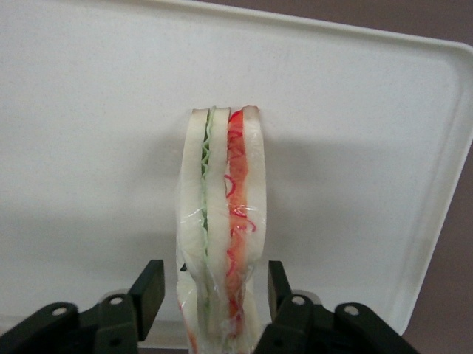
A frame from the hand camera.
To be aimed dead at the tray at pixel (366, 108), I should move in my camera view up.
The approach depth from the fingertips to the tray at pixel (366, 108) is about 6.2 cm.
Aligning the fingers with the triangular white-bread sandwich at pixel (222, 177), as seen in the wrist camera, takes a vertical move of 5.5 cm up.
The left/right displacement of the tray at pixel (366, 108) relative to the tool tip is 10.7 cm to the right.
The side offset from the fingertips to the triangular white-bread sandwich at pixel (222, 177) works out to 0.4 cm to the right.
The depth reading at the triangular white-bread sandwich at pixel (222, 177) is 15.4 cm.
